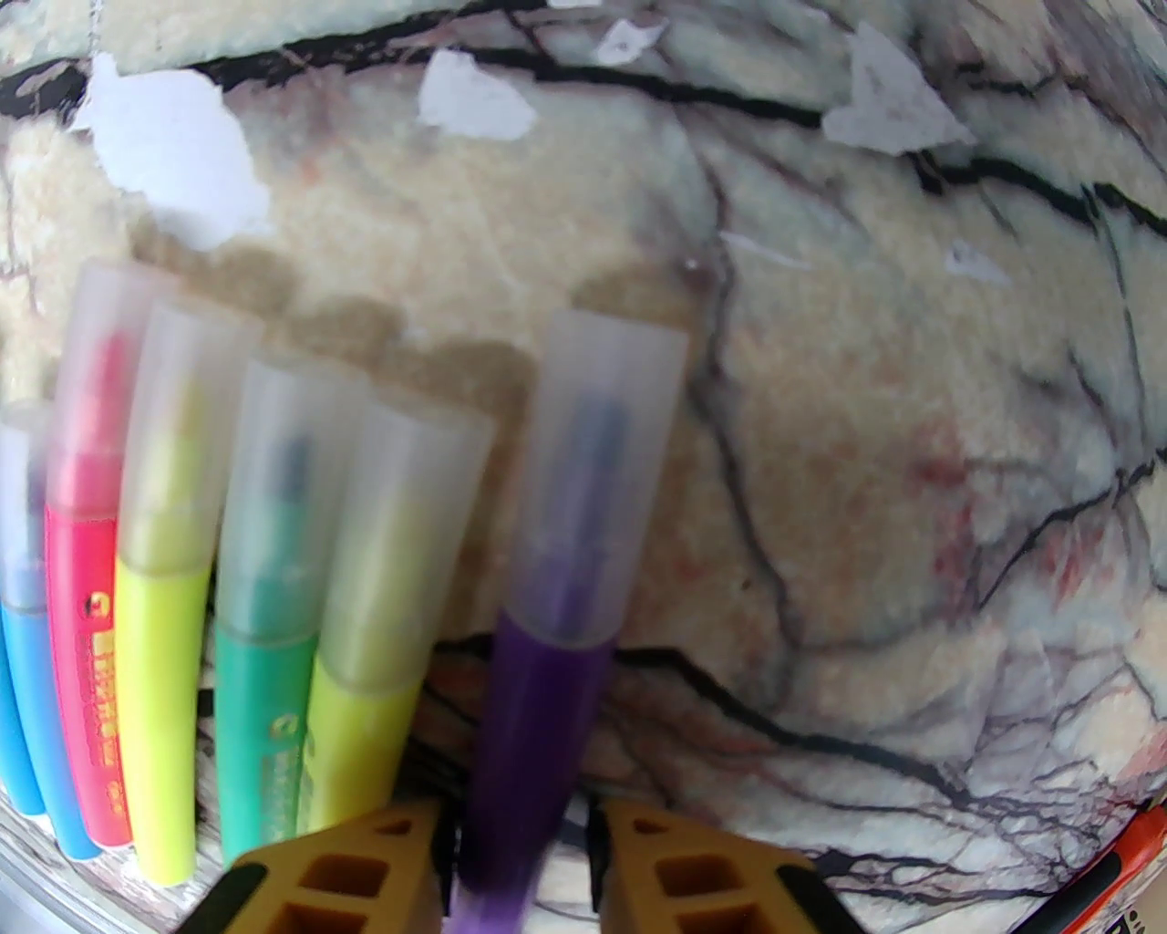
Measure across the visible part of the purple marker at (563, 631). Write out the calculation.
Actual size ≈ 1.4 cm
Endpoints: (500, 618), (615, 642)
Size in pixels = sqrt((615 - 500)^2 + (642 - 618)^2) = 117 px
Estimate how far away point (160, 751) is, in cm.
8.3
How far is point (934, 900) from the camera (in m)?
0.101
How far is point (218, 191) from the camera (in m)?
0.068
